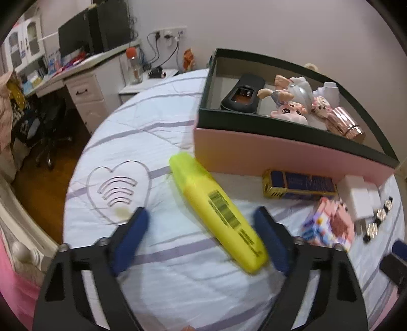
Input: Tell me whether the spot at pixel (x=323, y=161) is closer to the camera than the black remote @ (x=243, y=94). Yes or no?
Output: yes
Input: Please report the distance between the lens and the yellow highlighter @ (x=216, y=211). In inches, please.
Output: The depth is 3.9 inches.
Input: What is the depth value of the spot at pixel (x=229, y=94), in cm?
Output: Its depth is about 19.2 centimeters.
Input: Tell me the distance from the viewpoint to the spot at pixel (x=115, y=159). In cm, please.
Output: 13.9 centimeters, roughly.
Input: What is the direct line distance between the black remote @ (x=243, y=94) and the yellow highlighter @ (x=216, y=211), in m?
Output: Estimated: 0.176 meters.
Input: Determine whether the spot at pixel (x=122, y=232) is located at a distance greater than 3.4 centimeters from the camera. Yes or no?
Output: yes
